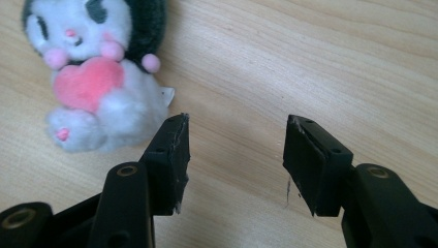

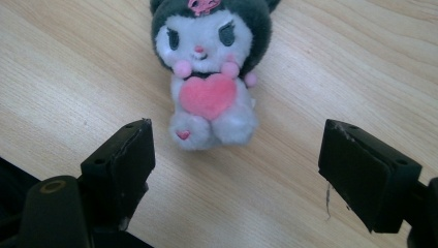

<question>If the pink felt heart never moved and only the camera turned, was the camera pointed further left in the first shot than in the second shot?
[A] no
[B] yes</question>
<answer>A</answer>
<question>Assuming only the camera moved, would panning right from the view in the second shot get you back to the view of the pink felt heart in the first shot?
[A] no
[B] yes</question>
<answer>B</answer>
